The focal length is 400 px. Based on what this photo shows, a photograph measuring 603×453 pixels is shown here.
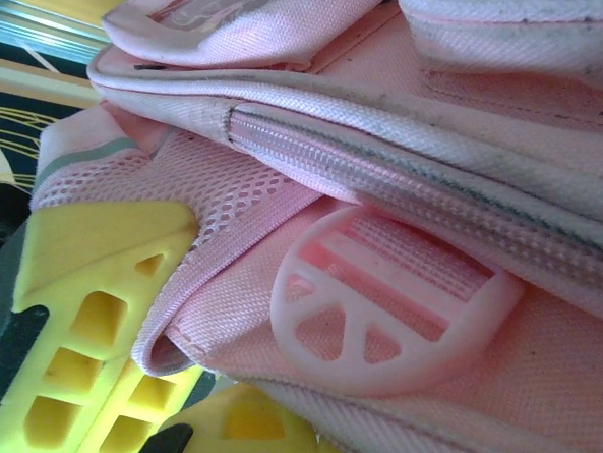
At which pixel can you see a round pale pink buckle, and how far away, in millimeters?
[393, 305], 70 millimeters

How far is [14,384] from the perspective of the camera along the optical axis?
7.6 cm

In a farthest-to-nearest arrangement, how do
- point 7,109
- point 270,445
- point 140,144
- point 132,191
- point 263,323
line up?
point 7,109 → point 140,144 → point 132,191 → point 263,323 → point 270,445

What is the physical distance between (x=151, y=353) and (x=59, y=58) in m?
0.632

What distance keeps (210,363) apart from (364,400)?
0.032 meters

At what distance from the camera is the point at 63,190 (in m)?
0.114

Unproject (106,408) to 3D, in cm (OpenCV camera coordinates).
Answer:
(-4.4, 4.1, 9.0)

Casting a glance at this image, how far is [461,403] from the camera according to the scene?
0.061m

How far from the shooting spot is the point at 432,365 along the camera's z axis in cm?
6.3

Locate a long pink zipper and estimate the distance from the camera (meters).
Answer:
[408,177], 0.071 meters

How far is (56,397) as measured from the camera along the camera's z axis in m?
0.082

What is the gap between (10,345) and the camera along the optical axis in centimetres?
7.4

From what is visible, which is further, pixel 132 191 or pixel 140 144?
pixel 140 144

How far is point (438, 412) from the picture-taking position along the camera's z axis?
0.196ft

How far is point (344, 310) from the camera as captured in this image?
7.1 centimetres

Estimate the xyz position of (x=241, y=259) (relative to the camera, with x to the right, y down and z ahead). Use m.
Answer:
(-0.014, 0.007, 0.091)

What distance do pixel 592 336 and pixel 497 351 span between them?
0.58 inches

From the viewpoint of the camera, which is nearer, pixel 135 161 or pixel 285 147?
pixel 285 147

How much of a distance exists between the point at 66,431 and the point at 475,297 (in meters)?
0.087
